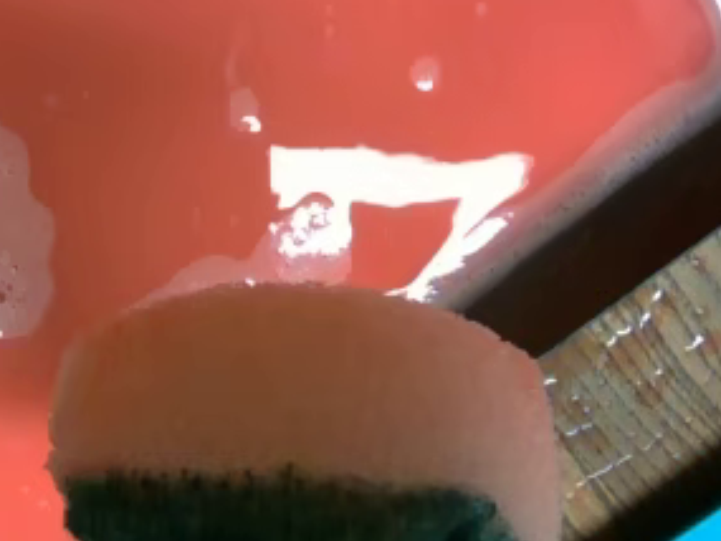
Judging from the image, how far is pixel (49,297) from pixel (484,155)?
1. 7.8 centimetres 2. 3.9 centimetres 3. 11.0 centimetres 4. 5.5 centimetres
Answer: 3
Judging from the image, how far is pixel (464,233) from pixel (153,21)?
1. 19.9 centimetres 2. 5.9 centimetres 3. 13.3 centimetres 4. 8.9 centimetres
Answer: 4
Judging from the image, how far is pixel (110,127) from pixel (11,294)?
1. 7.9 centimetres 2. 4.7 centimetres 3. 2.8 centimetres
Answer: 2
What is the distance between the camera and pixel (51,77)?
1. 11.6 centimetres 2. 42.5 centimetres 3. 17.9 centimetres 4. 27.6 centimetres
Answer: 3
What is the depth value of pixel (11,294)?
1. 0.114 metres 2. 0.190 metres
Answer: 2
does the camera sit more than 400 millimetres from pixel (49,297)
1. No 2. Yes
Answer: 1
